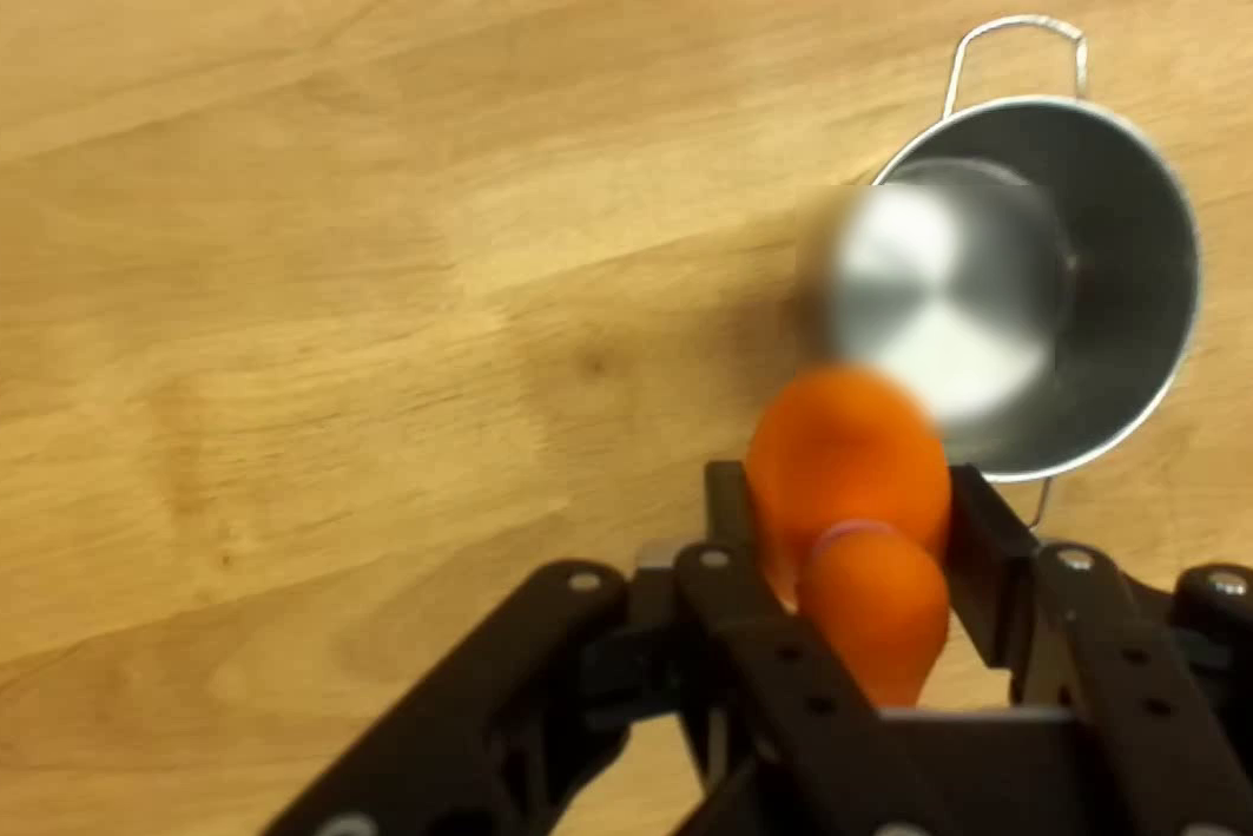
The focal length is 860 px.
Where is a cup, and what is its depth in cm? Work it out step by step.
Location: (1133, 277)
Edges: (889, 162), (1182, 358)
Apparent span = √((1182 − 889)² + (358 − 162)²) = 353 px
Real span ≈ 10.2 cm
Depth = focal length × real span / apparent span = 860 × 10.2 / 353 = 24.8 cm
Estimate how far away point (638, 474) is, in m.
0.292
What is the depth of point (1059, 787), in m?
0.086
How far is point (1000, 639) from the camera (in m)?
0.137
